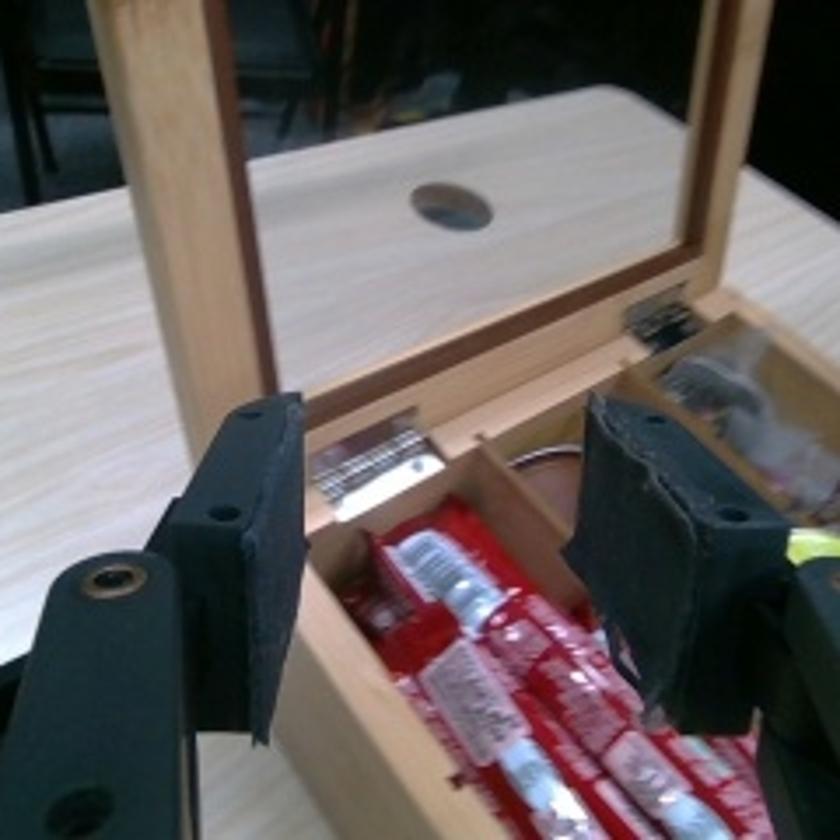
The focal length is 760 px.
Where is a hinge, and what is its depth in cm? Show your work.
Position in the image: (383, 460)
Endpoints: (358, 432), (390, 494)
Apparent span = sqrt((390 - 358)**2 + (494 - 432)**2) = 70 px
Real span ~ 1.9 cm
Depth = focal length * real span / apparent span = 760 * 1.9 / 70 = 20.6 cm
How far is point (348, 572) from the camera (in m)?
0.22
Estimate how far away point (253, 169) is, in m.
0.17
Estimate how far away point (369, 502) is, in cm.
20.8
